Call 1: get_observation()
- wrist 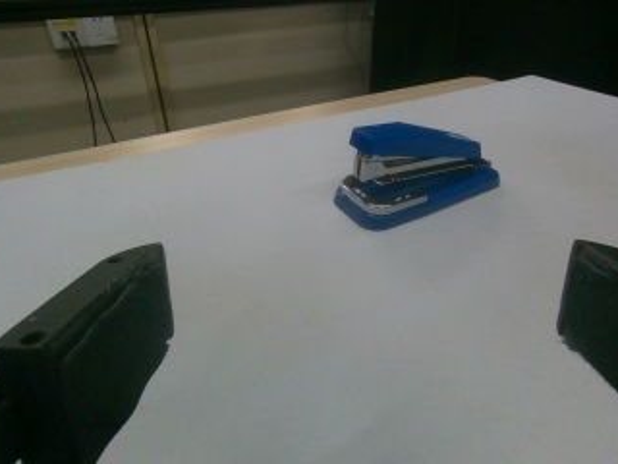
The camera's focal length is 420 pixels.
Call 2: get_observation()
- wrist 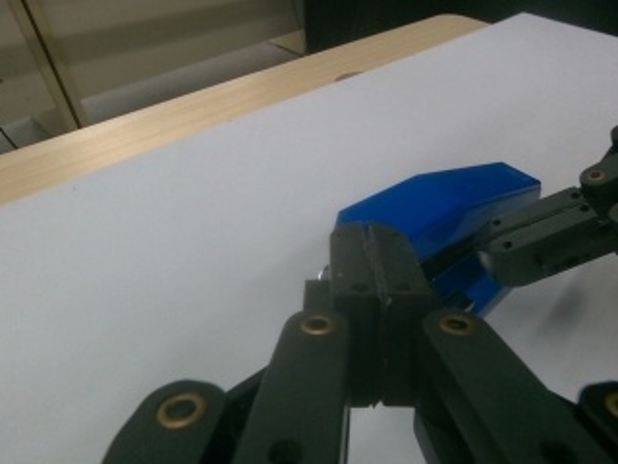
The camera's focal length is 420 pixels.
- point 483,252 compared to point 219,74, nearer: point 483,252
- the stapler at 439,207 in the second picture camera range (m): 0.14
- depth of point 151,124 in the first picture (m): 1.46
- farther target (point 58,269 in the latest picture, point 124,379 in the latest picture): point 58,269 in the latest picture
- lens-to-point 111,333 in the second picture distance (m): 0.18
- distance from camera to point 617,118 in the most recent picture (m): 0.30
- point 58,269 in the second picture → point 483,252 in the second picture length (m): 0.19
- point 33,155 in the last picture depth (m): 0.31
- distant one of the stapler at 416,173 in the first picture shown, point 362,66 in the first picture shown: point 362,66 in the first picture shown
